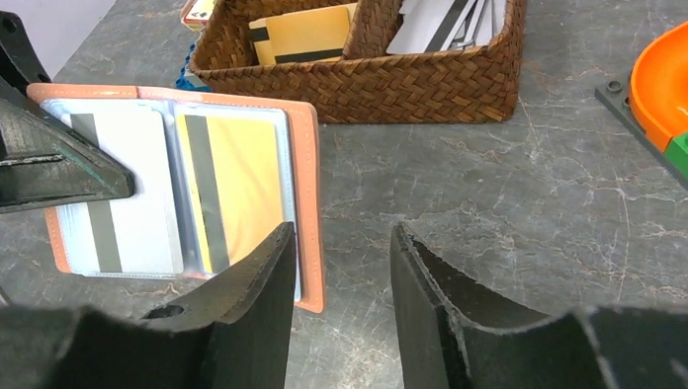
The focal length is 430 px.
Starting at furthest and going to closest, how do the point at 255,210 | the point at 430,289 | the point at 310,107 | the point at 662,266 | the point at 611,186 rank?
the point at 611,186 → the point at 662,266 → the point at 255,210 → the point at 310,107 → the point at 430,289

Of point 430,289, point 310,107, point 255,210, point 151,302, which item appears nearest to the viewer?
point 430,289

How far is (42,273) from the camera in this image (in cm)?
44.4

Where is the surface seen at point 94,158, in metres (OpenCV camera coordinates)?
(-0.121, -0.018, 0.207)

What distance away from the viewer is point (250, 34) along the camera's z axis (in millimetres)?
415

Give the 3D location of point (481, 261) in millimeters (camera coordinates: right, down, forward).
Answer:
(90, 43, 280)

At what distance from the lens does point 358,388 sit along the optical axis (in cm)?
27.7

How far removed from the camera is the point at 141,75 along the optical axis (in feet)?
1.739

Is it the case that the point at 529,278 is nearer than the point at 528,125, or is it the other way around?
the point at 529,278

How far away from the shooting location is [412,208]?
0.314 meters

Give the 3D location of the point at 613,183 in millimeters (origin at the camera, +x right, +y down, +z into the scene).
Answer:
(171, -7, 268)

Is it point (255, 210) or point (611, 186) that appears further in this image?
point (611, 186)

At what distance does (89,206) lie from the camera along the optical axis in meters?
0.221

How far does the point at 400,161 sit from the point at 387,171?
0.52 inches

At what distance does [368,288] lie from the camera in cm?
30.2

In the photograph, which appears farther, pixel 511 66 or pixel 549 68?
pixel 549 68

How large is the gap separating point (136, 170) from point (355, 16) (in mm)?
189

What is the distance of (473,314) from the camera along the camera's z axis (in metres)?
0.073

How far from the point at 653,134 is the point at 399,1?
0.233 metres

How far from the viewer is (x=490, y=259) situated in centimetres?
27.8

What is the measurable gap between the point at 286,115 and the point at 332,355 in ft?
0.599

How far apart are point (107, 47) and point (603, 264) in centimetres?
64.8

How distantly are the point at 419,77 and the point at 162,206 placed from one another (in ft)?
0.595
